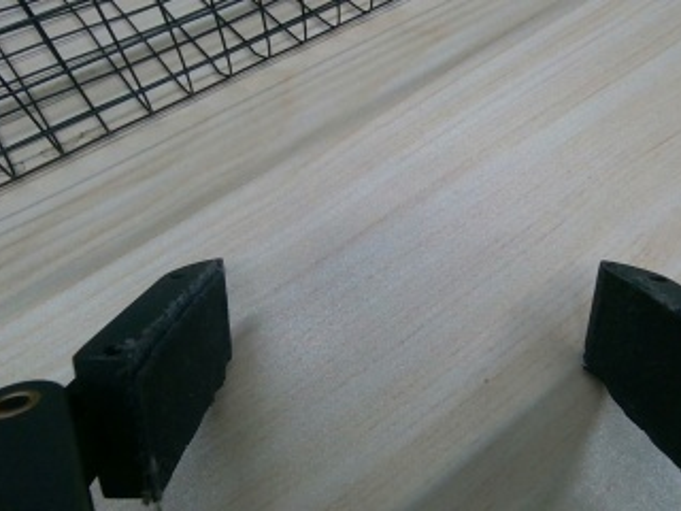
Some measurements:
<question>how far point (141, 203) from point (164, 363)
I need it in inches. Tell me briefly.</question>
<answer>The real-world distance between point (141, 203) and point (164, 363) is approximately 2.9in.</answer>
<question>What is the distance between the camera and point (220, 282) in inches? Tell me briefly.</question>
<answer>The estimated depth of point (220, 282) from the camera is 3.5in.</answer>
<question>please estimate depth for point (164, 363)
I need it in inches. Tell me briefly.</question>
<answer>The depth of point (164, 363) is 2.6in.</answer>
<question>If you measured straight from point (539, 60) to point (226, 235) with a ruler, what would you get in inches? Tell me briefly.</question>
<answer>The vector from point (539, 60) to point (226, 235) has a length of 4.5in.</answer>
